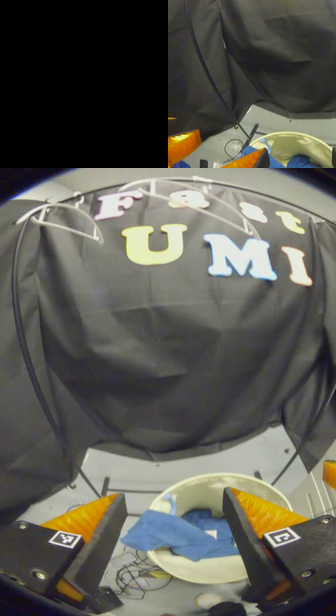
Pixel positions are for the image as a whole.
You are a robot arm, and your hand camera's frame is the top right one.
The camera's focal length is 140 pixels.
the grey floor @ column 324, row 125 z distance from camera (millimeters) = 985
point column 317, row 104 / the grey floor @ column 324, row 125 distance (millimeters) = 224
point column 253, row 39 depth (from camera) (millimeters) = 908
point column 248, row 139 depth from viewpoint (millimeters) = 1137
